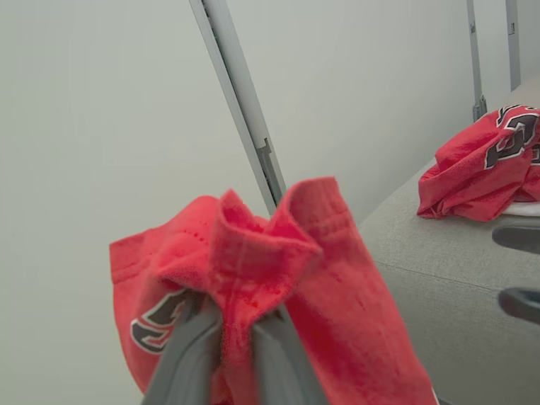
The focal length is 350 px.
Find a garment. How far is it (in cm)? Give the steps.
Location: (502, 170)
Edge pixels: (512, 106), (516, 214)
Size in the image = √((516 − 512)² + (214 − 106)²) = 108 px
Real size ≈ 13.6 cm
Distance = focal length × real size ÷ size in the image = 350 × 13.6 ÷ 108 = 44.1 cm
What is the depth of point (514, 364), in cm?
39.6
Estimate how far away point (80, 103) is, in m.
0.538
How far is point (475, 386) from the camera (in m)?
0.457
